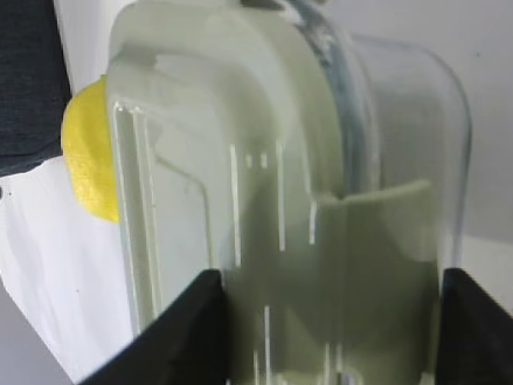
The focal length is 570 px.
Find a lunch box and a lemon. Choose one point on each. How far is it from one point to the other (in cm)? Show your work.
Lunch box: pixel (285, 163), depth ≈ 9.7 cm
Lemon: pixel (89, 158), depth ≈ 25.1 cm
Difference across the image ≈ 9.9 cm
Depth difference = 25.1 - 9.7 = 15.4 cm
Total distance = √(difference across the image² + depth difference²) = √(9.9² + 15.4²) = 18.3 cm
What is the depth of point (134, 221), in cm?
16.0
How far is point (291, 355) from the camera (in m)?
0.104
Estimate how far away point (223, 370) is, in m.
0.112
